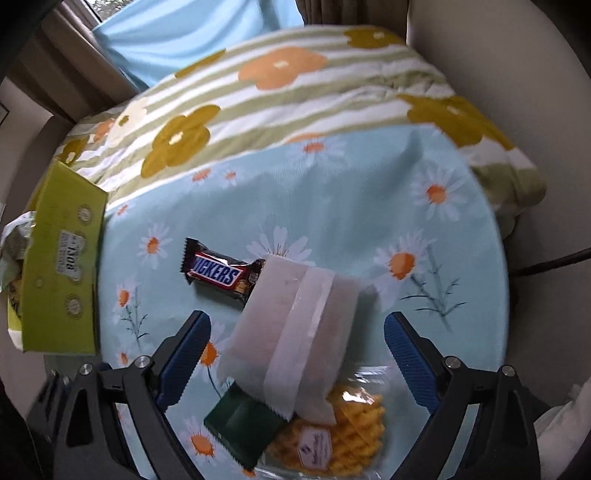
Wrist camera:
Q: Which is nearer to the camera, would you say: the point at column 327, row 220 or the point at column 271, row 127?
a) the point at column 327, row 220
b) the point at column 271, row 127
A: a)
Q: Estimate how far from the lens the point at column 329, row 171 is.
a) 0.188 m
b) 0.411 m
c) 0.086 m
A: a)
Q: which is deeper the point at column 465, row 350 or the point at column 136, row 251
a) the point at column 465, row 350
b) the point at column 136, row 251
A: b)
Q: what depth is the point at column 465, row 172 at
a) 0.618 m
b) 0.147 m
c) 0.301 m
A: b)
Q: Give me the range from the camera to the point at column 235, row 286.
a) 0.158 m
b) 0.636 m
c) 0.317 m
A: a)
